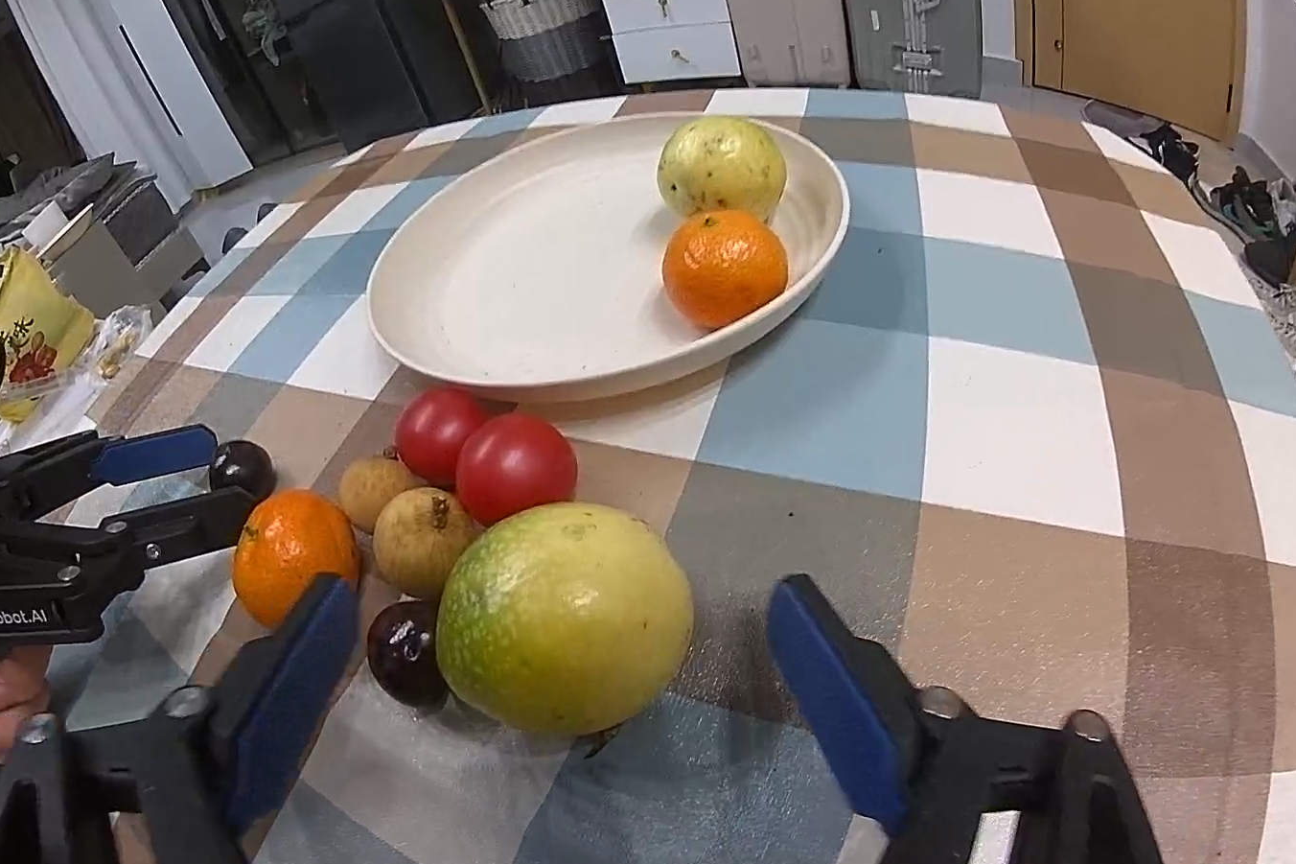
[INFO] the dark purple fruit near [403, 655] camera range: 13.3 cm.
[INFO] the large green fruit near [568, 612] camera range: 10.1 cm.
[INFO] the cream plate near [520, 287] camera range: 25.5 cm.
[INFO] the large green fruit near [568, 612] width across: 5.0 cm.
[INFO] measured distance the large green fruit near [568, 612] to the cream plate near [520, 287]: 18.2 cm.
